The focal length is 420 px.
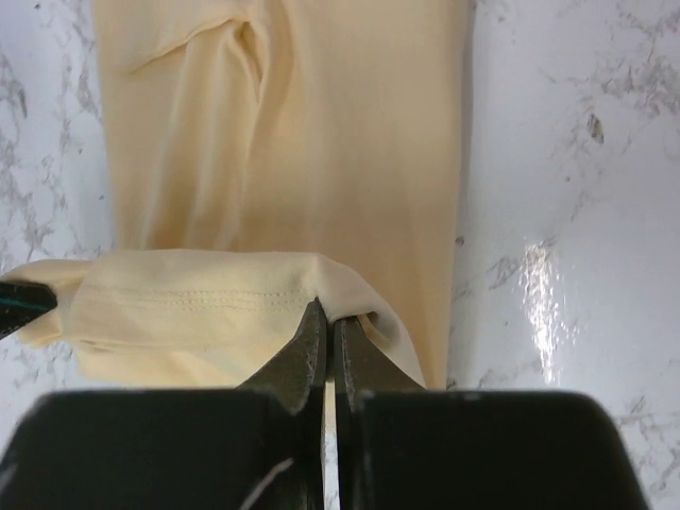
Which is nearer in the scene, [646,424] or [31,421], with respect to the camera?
[31,421]

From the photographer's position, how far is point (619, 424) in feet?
0.681

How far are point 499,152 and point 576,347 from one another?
10.6 cm

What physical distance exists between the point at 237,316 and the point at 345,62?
0.479ft

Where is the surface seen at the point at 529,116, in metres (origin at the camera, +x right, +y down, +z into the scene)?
(0.093, -0.068, 0.201)

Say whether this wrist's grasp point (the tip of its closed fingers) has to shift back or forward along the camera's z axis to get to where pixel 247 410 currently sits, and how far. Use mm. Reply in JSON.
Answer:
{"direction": "back", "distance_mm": 116}

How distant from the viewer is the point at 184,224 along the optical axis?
26.8 cm

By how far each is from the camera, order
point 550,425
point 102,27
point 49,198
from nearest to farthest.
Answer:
point 550,425 < point 102,27 < point 49,198

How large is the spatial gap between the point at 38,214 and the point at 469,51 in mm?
329

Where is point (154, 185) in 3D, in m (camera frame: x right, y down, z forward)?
(-0.122, -0.047, 0.276)

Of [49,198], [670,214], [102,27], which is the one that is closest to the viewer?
[670,214]

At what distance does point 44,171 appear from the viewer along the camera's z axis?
31.3 centimetres

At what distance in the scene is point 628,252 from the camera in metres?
0.195

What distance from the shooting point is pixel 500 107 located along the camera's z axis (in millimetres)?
204

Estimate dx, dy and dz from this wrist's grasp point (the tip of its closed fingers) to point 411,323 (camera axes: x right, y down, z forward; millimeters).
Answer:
(42, 16, 76)

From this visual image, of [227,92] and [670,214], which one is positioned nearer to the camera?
[670,214]

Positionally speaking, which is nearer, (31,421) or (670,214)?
(31,421)

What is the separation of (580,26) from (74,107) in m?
0.318

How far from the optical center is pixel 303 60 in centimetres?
22.5

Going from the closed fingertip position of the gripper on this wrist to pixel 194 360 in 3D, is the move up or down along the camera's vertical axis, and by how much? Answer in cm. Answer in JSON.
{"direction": "down", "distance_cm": 2.4}

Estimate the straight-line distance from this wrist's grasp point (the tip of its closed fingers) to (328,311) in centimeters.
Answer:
1.8

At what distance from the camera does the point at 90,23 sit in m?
0.279

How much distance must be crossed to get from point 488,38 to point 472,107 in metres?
0.033

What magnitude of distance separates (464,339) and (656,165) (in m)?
0.122

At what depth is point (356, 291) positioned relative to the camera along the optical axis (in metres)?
0.137

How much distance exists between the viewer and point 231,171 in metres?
0.257

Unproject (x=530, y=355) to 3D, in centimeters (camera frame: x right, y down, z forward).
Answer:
(10.1, 5.2, 21.7)
